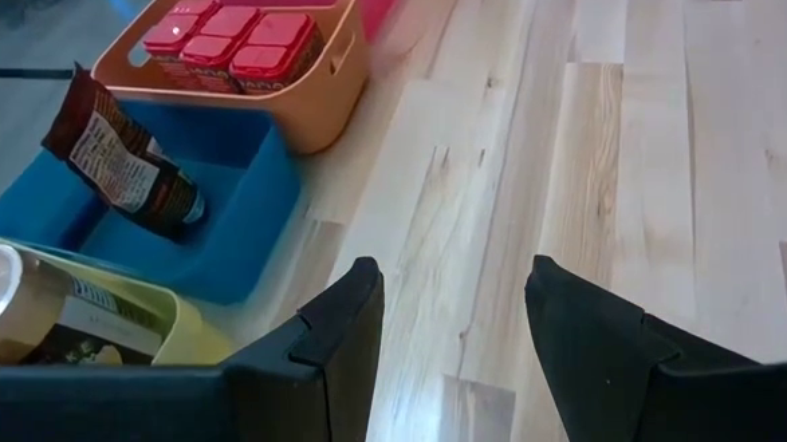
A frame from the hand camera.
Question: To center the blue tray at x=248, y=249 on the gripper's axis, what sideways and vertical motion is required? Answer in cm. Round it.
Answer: Shift 12 centimetres to the left and 7 centimetres down.

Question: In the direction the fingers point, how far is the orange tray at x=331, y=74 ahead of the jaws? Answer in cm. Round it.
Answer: Around 25 centimetres forward.

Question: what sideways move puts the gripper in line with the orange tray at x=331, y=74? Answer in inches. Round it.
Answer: Around 3 inches to the left.

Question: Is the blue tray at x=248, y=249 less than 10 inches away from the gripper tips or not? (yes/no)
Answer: yes

